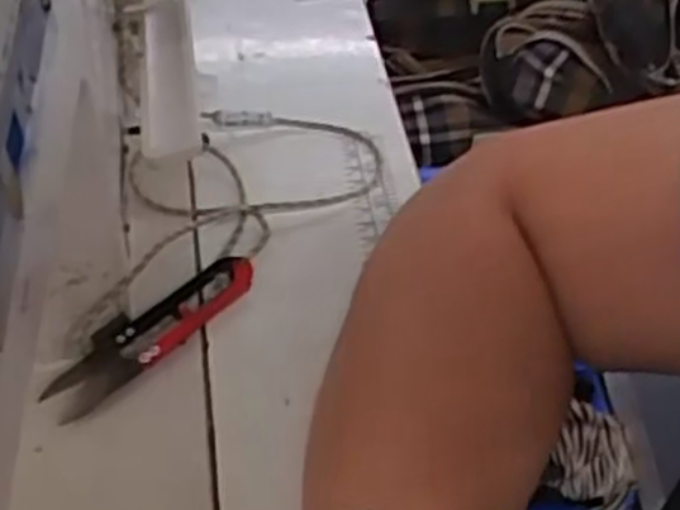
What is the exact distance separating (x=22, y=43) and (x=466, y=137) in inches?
16.65

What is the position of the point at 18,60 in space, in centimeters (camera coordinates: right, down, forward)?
(-7.0, -4.3, 21.4)

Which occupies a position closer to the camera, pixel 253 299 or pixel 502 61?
pixel 253 299

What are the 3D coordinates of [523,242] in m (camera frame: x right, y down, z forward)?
(0.066, -0.004, 0.359)

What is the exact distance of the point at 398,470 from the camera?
31.0cm

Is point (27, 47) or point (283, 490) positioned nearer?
point (27, 47)

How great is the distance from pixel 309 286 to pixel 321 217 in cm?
4.3

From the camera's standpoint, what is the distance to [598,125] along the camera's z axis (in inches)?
14.35

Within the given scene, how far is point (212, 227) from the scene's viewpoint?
1.477 feet

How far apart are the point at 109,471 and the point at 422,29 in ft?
1.412

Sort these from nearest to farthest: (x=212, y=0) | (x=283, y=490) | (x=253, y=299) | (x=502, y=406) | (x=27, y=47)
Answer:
1. (x=27, y=47)
2. (x=502, y=406)
3. (x=283, y=490)
4. (x=253, y=299)
5. (x=212, y=0)

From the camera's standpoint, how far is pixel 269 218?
1.489 feet

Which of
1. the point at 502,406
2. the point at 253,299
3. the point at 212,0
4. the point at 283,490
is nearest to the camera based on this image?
the point at 502,406

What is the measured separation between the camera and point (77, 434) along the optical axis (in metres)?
0.367

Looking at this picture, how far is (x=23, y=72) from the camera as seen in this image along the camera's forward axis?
0.216m

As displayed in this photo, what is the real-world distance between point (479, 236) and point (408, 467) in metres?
0.097

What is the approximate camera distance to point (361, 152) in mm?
494

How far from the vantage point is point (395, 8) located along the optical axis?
68.8cm

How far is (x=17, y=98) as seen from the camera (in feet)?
0.683

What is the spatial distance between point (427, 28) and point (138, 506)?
44.2 centimetres

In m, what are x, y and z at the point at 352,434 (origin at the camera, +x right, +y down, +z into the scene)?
(0.004, 0.060, 0.326)

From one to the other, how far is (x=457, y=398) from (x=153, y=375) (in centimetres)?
12.8

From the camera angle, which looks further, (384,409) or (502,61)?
(502,61)
